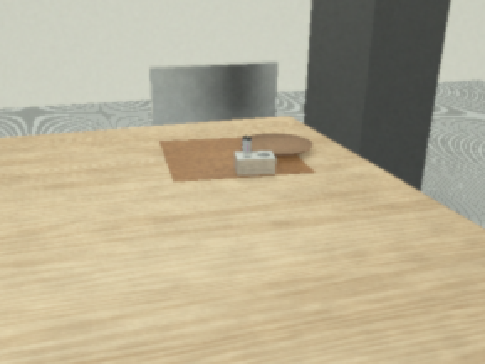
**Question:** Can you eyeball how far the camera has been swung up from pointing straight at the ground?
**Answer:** approximately 70°

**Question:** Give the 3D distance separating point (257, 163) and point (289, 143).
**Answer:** approximately 21.4 centimetres

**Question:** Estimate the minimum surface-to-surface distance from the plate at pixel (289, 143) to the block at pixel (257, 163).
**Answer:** approximately 3.7 centimetres

